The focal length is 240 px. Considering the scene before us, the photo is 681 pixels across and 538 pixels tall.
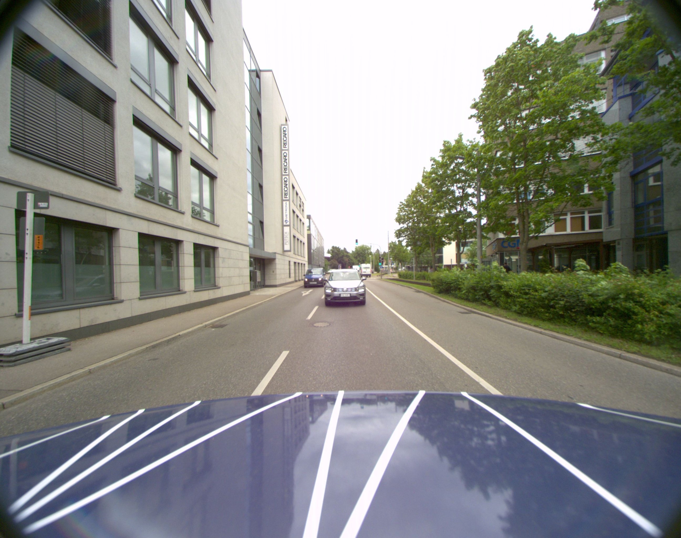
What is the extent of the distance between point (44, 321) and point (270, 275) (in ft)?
58.5

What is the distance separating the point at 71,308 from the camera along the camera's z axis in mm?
5594

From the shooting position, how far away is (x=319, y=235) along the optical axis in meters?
66.8

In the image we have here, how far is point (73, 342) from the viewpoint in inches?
215

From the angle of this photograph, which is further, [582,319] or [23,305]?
[582,319]

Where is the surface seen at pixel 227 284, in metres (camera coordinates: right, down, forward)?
(-6.13, 0.71, 12.87)

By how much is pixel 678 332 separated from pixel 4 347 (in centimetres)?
1155

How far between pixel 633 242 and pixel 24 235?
29164 millimetres

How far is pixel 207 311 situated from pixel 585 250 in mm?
29132

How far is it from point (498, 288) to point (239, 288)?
13.1 meters

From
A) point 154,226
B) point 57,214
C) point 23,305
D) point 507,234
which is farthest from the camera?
point 507,234

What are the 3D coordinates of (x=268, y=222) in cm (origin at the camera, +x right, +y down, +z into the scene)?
(-696, -467, 2269)

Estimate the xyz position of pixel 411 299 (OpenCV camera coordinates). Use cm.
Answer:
(399, 160, 1368)

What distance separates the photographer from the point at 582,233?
20850mm

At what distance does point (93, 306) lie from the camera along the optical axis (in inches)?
240

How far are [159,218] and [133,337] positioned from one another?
401 centimetres

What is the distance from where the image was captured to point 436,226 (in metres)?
28.0

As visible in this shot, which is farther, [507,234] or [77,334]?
[507,234]

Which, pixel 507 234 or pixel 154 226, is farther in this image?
pixel 507 234

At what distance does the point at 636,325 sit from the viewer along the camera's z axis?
4472 millimetres

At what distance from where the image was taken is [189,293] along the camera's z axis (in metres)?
9.63

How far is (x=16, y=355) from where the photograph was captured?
4.18 m

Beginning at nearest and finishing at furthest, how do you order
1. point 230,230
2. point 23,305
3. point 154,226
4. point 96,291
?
point 23,305, point 96,291, point 154,226, point 230,230
